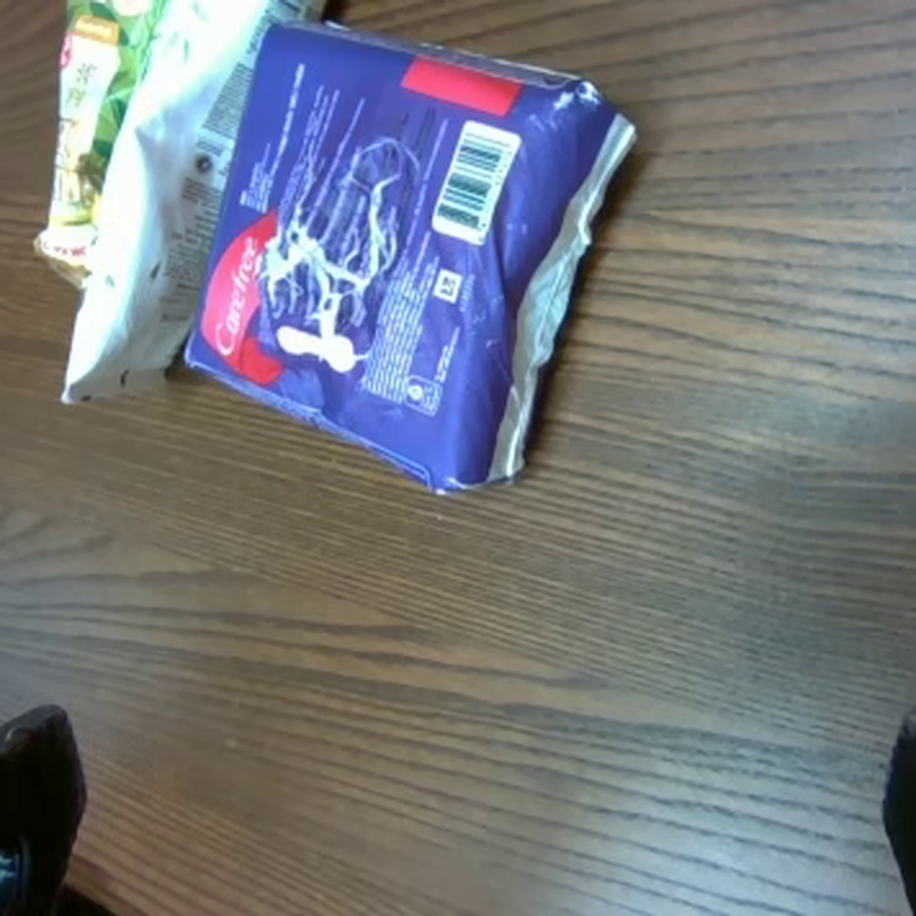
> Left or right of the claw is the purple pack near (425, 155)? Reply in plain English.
The purple pack near (425, 155) lies to the gripper's left.
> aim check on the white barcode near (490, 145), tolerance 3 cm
no
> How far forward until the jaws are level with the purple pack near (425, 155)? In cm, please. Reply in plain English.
In the pointing direction, the distance still to close between the jaws and the purple pack near (425, 155) is 19.0 cm.
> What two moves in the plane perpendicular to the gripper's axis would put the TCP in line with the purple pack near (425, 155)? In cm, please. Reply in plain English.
In the gripper's frame, pointing the fingers straight at the purple pack near (425, 155) calls for a shift of 1.7 cm to the left and 4.7 cm up.
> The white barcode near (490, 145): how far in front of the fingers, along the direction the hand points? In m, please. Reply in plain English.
The forward distance from the fingertips along the approach axis to the white barcode near (490, 145) is 0.184 m.
